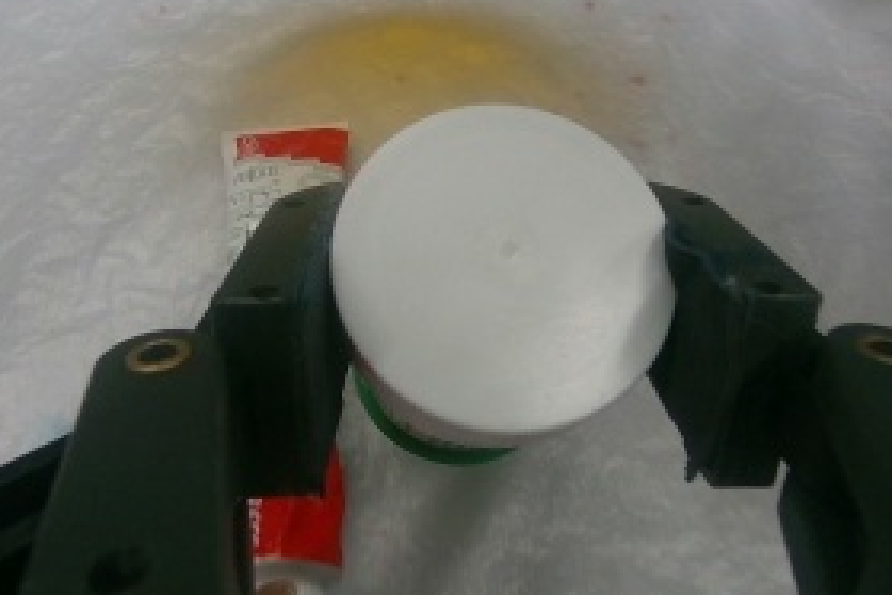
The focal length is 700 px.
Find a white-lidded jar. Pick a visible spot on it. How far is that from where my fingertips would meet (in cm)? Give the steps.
Where the fingertips would meet: pixel (482, 255), depth ~ 10.8 cm
White-lidded jar: pixel (503, 292), depth ~ 7.4 cm
Forward = object depth - fingertip depth = 7.4 - 10.8 = -3.4 cm
Right of the fingertips ~ 0.1 cm
Down from the fingertips ~ 0.5 cm
Straight-line distance = sqrt(forward**2 + right**2 + down**2) = sqrt((-3.4)**2 + 0.1**2 + 0.5**2) = 3.4 cm
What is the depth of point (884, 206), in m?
0.194
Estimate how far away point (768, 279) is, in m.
0.064
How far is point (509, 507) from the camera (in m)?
0.139
